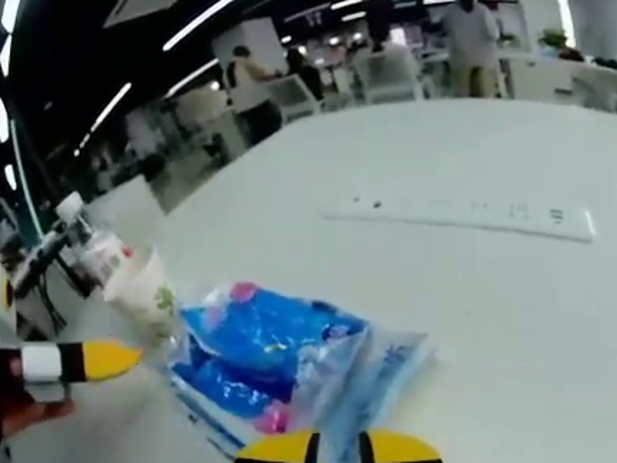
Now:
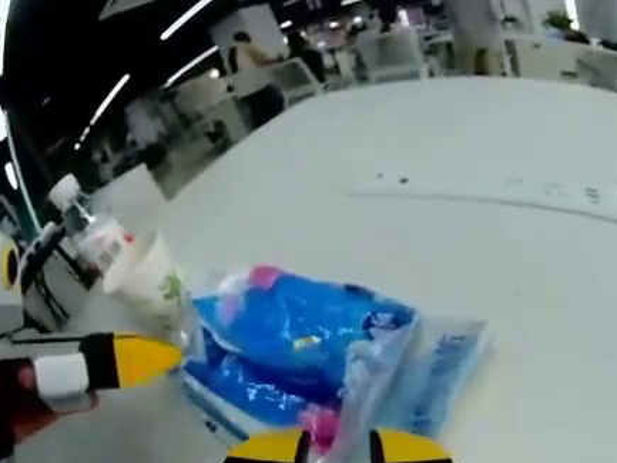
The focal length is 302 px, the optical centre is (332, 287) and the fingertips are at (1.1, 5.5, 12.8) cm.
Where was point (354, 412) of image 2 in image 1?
[305, 407]
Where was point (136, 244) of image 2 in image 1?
[134, 258]
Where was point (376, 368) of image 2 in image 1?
[326, 370]
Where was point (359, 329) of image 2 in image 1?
[319, 339]
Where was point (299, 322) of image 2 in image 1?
[269, 331]
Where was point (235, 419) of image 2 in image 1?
[214, 413]
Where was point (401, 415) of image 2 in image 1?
[349, 412]
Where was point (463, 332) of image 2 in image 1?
[408, 343]
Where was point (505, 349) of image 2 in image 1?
[447, 360]
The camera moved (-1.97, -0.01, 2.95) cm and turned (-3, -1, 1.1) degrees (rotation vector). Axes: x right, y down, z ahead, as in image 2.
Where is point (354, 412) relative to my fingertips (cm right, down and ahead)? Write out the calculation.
In image 1: (305, 407)
Lens distortion: too large to triangulate
Estimated depth ≈ 13.2 cm
Right of the camera ≈ 1.0 cm
Down from the camera ≈ 5.8 cm
Offset = (right, down, depth) − fingertips = (1.0, 5.8, 13.2) − (1.1, 5.5, 12.8) = (-0.1, 0.3, 0.4) cm
Is that point where the fingertips would close? yes
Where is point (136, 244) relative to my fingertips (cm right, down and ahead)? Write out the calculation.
In image 1: (134, 258)
Lens distortion: too large to triangulate
Estimated depth ≈ 23.5 cm
Right of the camera ≈ -18.2 cm
Down from the camera ≈ -4.0 cm
Offset = (right, down, depth) − fingertips = (-18.2, -4.0, 23.5) − (1.1, 5.5, 12.8) = (-19.3, -9.5, 10.7) cm
Is that point where the fingertips would close? no
